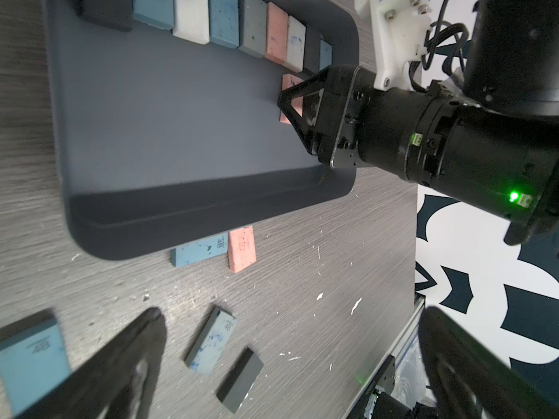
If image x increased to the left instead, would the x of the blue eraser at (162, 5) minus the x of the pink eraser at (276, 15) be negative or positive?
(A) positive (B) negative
A
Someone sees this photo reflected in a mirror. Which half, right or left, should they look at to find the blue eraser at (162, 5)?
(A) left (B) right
B
